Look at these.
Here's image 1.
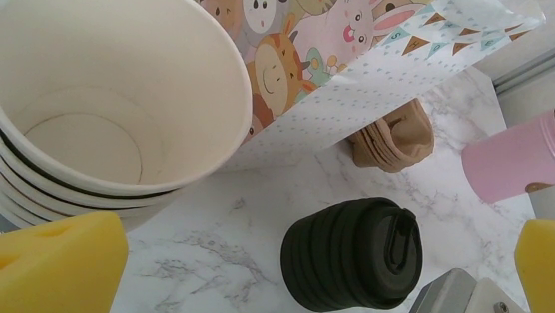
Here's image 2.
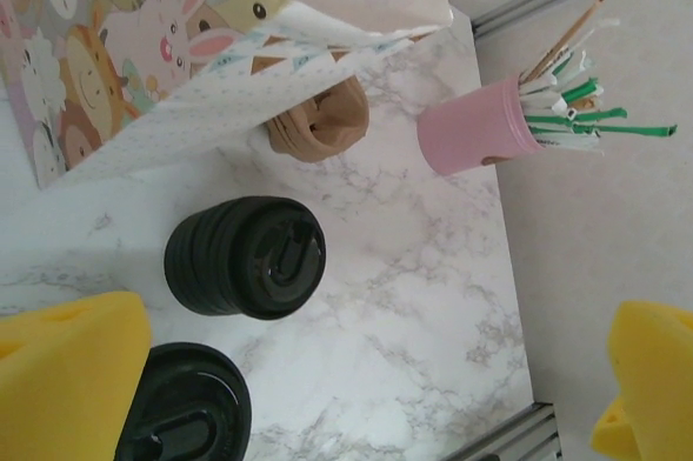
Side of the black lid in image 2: left.
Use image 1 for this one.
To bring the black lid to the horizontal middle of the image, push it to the left.
